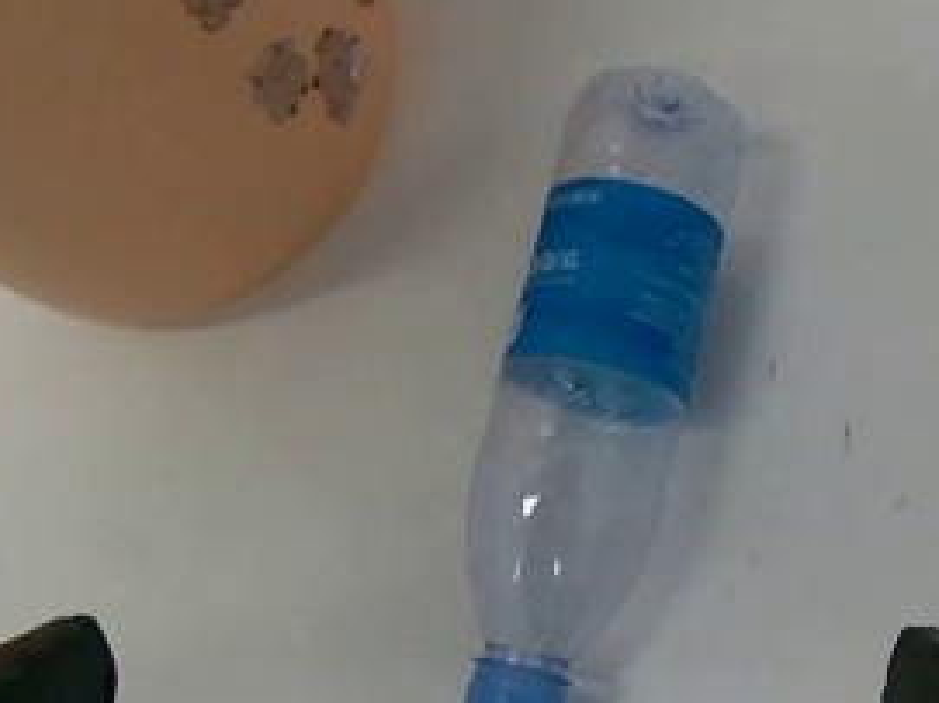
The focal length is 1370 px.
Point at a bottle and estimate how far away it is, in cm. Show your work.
Pixel: (601, 354)
Opposite edges: (499, 376), (676, 423)
Size in pixels = √((676 − 499)² + (423 − 376)²) = 183 px
Actual size ≈ 5.9 cm
Depth = focal length × actual size ÷ size in pixels = 1370 × 5.9 ÷ 183 = 44.2 cm
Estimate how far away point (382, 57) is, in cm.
52.1
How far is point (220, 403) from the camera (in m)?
0.53
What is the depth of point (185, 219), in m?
0.47
